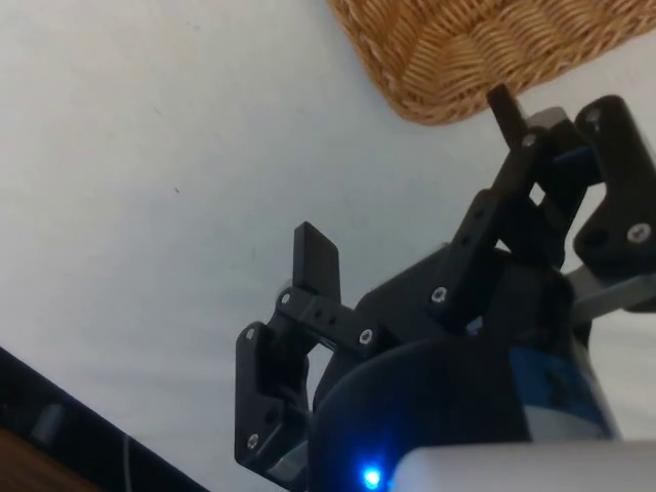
Input: The point at (x=258, y=260) is how far from the camera?
Output: around 54.4 cm
Input: The point at (x=201, y=200) is how far from the camera?
Output: around 50.3 cm
Input: The point at (x=616, y=365) is how far from the camera?
Output: around 60.9 cm
Input: The point at (x=121, y=370) is how far from the camera?
Output: around 65.9 cm
Input: The point at (x=408, y=227) is how far from the camera?
Output: around 51.0 cm
Input: The point at (x=46, y=193) is how far from the camera?
Output: around 50.8 cm
